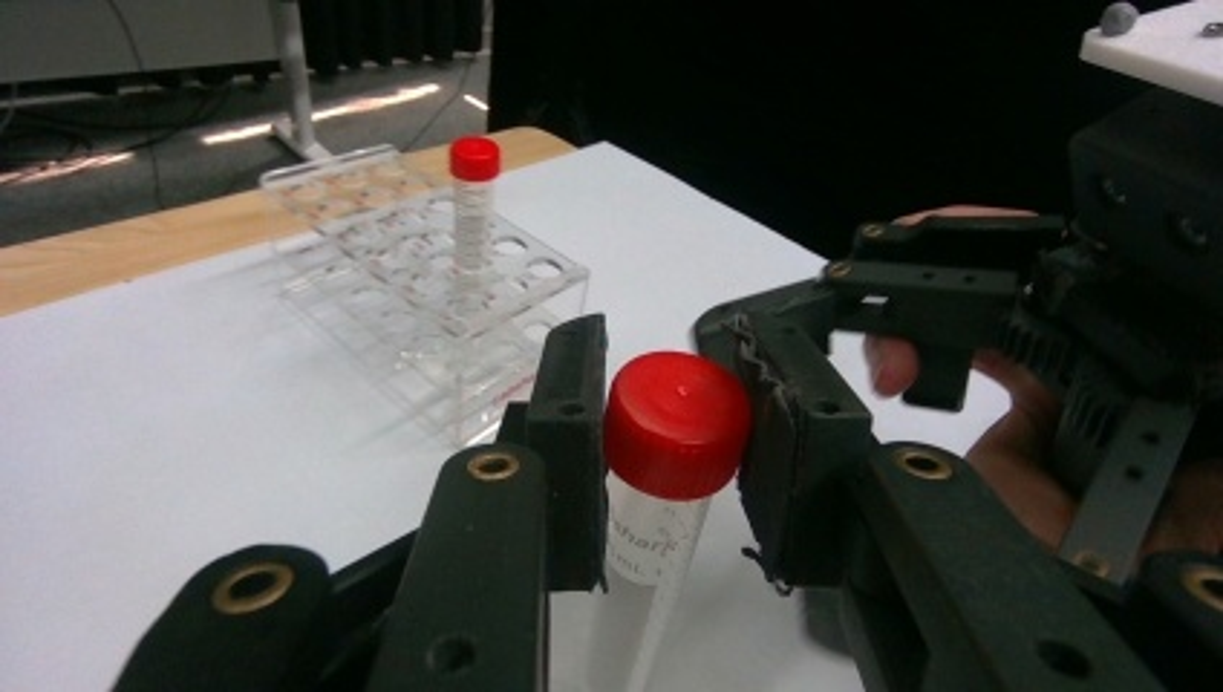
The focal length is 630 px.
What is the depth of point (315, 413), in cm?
29.7
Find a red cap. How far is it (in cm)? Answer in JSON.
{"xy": [676, 419], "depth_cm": 8.5}
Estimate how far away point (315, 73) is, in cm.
206.2
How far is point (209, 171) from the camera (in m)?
1.544
